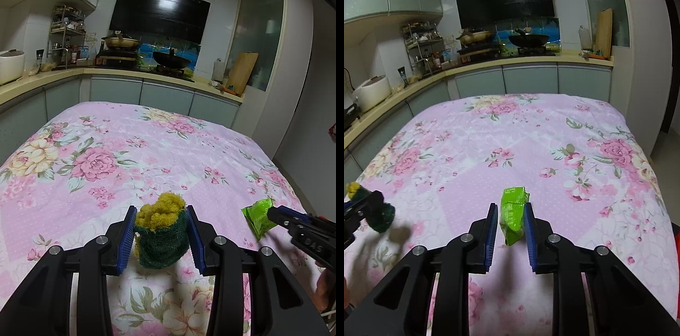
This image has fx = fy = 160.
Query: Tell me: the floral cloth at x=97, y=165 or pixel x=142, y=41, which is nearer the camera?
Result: floral cloth at x=97, y=165
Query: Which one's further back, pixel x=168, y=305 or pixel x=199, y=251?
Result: pixel x=168, y=305
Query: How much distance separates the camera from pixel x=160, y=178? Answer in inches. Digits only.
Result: 9.8
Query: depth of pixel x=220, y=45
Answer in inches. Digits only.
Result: 47.4
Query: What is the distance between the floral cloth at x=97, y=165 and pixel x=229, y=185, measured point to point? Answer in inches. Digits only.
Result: 9.0
